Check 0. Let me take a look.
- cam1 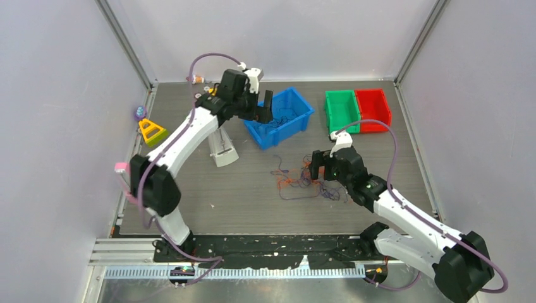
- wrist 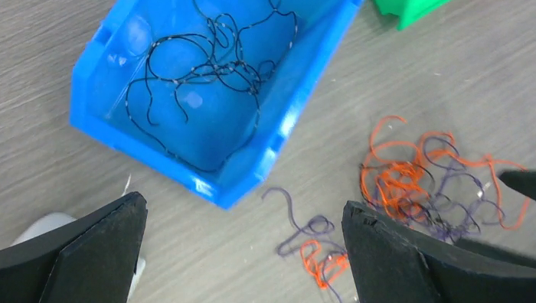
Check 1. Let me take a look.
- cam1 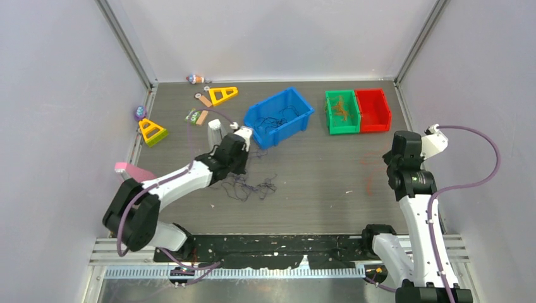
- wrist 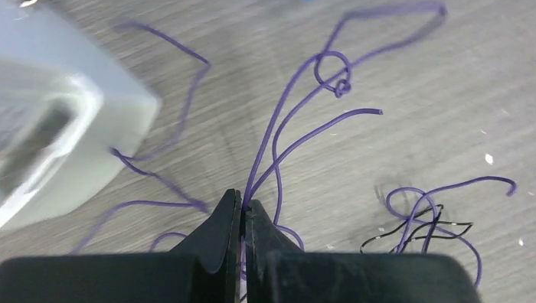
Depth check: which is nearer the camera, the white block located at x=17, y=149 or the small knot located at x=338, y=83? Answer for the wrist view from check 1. The white block.
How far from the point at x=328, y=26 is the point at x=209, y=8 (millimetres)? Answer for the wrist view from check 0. About 139 mm.
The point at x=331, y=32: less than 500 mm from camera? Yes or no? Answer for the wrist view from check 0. Yes.
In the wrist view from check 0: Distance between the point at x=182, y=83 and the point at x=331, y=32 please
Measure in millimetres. About 156 mm.
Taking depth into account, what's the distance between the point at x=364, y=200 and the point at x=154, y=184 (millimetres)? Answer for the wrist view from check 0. About 242 mm.
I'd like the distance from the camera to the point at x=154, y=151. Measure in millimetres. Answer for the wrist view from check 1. About 196 mm.
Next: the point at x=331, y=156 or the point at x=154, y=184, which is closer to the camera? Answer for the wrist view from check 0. The point at x=154, y=184.
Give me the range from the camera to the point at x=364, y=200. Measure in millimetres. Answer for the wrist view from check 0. About 400 mm.
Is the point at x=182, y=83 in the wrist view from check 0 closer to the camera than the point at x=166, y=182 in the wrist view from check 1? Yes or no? No.
